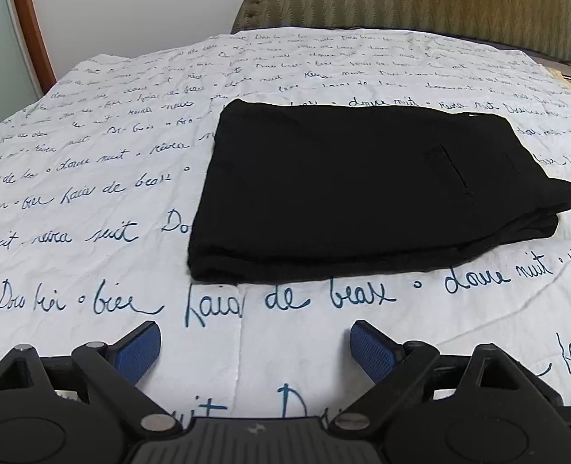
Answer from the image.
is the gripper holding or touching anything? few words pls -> Not holding anything
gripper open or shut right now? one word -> Open
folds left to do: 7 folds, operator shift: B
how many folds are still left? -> There are 7 folds left to do.
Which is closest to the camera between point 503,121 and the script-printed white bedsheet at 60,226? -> The script-printed white bedsheet at 60,226.
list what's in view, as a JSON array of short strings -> ["black folded cloth", "white sheet with blue script", "black gripper fingers with blue pads"]
